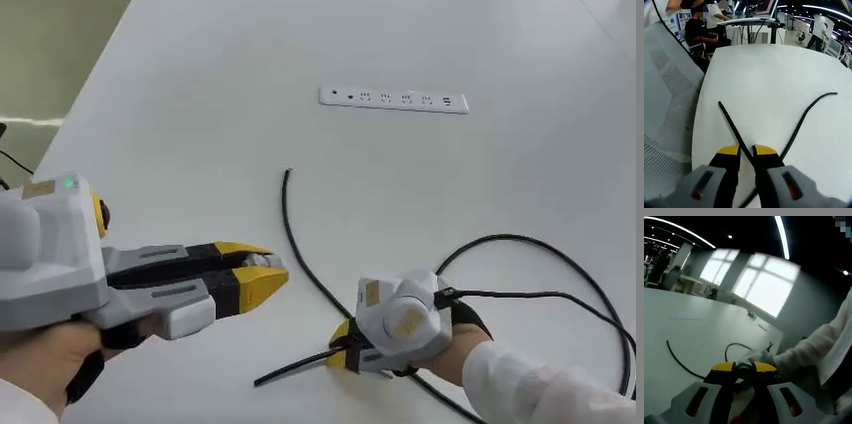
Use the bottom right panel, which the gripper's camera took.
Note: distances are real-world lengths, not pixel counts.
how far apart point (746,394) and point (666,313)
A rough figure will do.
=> Approx. 24 inches.
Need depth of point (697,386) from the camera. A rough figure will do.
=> Approx. 2 inches.
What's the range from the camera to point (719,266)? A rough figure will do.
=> Approx. 123 inches.
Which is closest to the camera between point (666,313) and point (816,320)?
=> Point (666,313).
